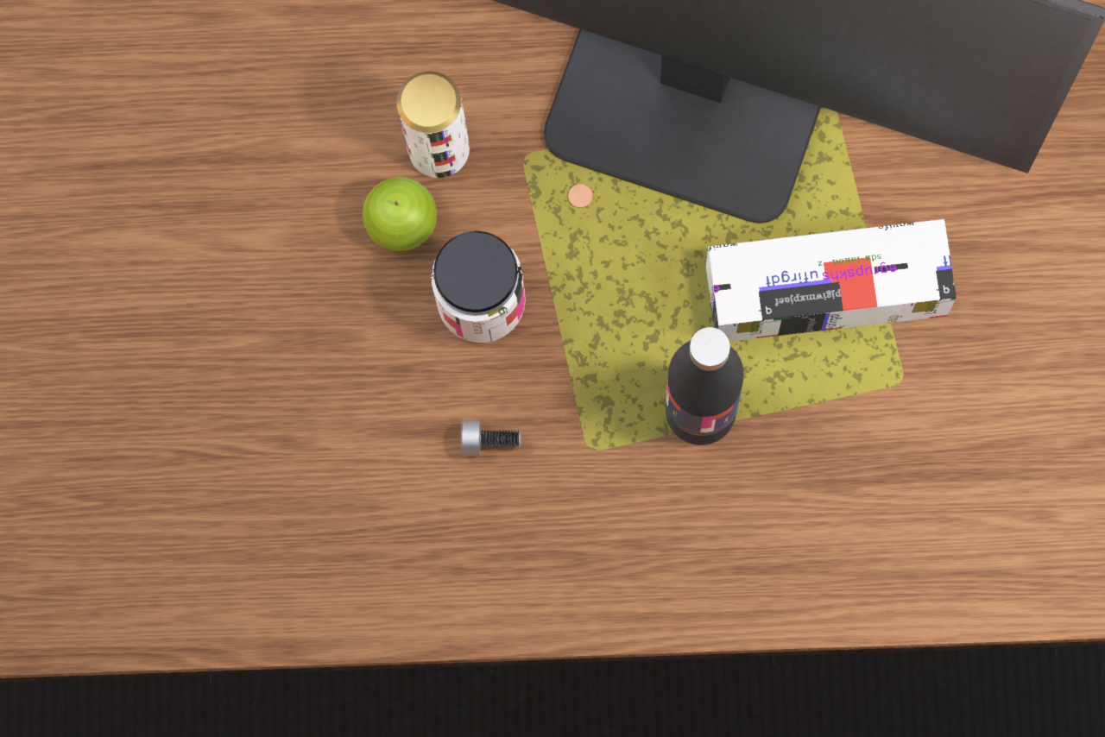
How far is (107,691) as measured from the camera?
296.6cm

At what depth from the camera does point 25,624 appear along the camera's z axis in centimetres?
224.6

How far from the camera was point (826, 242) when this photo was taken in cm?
223.6

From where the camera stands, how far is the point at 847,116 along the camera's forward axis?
2.328m

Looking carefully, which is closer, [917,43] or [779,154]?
[917,43]

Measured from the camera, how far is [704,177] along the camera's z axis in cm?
230.8

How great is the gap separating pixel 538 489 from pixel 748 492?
0.579 ft

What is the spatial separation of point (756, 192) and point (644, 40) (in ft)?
0.599

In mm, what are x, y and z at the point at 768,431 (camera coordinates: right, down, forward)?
(182, 53, 2268)

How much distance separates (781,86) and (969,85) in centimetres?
19.7

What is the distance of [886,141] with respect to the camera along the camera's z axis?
2.323 meters

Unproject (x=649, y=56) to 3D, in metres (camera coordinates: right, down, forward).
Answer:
(0.084, -0.270, 2.334)

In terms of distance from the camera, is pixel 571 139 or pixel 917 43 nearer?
pixel 917 43

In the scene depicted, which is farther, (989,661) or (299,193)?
(989,661)

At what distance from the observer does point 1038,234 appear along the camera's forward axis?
90.58 inches

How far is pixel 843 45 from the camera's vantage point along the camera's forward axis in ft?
6.770

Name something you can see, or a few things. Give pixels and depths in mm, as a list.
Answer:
- bottle (704, 387): 2103 mm
- bolt (483, 437): 2251 mm

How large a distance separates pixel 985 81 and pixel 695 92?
13.81 inches
